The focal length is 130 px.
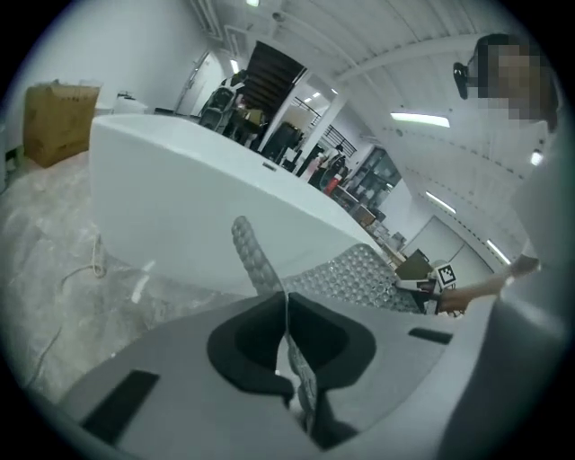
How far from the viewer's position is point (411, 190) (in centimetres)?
430.7

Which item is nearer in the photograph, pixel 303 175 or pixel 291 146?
pixel 303 175

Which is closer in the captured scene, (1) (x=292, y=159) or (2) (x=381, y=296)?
(2) (x=381, y=296)

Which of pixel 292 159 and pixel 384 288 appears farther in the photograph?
pixel 292 159

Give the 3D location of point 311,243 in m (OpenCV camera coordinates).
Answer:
(0.107, 0.070, 0.576)

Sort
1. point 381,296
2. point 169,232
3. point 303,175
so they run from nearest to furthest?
point 381,296 → point 169,232 → point 303,175

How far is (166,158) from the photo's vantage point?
274 mm

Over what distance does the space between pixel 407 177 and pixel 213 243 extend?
6000 mm

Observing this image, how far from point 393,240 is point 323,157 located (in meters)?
4.56

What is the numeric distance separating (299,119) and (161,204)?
4775 mm

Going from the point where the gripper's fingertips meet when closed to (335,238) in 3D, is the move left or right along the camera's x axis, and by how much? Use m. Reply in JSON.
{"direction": "right", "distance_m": 0.218}

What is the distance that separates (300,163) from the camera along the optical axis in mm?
2675

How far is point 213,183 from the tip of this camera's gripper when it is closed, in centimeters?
36.7

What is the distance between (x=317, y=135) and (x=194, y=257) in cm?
333.5

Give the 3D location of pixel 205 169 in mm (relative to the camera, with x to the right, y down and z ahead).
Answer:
(-224, -159, 327)

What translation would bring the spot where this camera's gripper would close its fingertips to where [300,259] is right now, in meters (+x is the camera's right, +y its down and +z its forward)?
(0.059, 0.100, 0.519)

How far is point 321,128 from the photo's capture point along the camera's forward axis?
2.65m

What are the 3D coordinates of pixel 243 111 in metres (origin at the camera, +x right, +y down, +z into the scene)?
(-0.881, -2.344, 2.210)

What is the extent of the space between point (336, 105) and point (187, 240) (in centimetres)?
376.1

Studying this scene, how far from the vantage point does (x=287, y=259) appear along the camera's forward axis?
60.6 cm

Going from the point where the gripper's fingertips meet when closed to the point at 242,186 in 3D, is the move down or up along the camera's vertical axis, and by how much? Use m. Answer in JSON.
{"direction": "up", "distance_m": 0.173}

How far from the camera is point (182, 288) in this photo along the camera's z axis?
0.55 m

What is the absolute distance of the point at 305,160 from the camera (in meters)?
3.20

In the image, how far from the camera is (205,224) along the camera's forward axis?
416 mm

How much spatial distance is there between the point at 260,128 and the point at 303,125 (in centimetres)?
215.9

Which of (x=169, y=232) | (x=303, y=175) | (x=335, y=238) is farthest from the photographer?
(x=303, y=175)

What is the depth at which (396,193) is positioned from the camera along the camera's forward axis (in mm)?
5210
